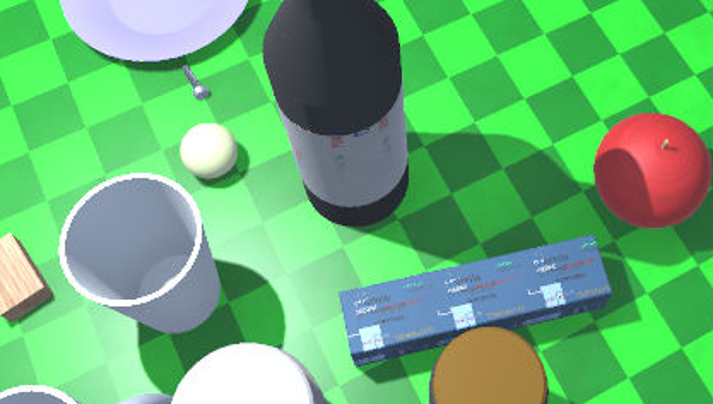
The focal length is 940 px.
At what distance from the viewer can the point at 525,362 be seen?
531mm

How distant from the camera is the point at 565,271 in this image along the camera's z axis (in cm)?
61.8

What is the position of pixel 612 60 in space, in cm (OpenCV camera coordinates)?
(20.0, -11.0, 71.6)

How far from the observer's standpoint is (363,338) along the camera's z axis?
2.013 feet

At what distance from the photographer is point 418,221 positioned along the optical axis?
68.0 centimetres

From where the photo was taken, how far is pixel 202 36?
2.404 ft

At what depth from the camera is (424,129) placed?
2.318ft

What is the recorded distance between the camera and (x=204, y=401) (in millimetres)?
541

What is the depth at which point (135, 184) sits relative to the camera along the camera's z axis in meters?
0.592

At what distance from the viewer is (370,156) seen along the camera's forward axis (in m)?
0.578
